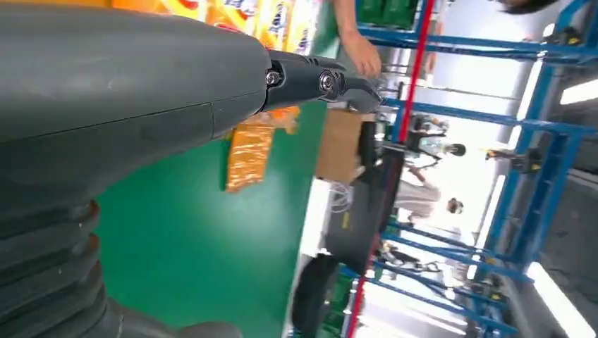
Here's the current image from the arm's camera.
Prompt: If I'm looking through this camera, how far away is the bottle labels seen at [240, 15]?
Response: 18.0 inches

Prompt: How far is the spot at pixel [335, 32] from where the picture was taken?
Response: 33.2 inches

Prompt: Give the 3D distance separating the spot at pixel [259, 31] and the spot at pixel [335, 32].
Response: 15.5 inches

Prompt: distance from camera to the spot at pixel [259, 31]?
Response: 20.4 inches

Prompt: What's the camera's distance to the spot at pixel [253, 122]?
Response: 21.4 inches

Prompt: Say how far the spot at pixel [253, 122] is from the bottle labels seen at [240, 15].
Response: 6.9 inches

